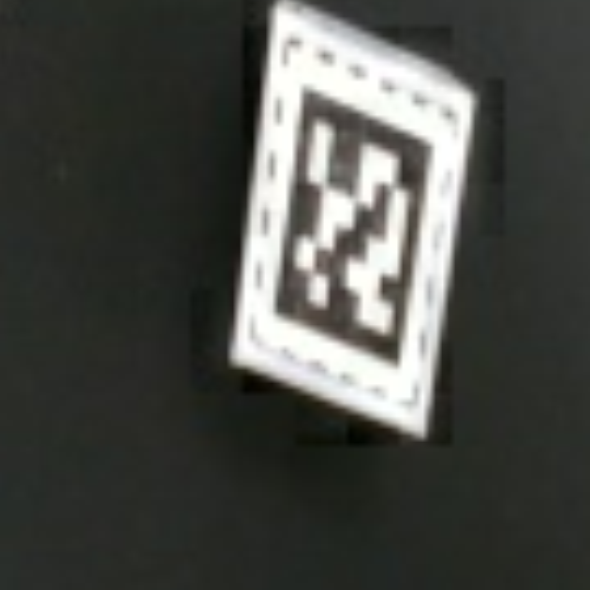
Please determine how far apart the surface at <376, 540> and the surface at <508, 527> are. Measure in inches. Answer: approximately 1.0 inches
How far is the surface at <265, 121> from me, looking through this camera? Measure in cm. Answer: approximately 15.4 centimetres
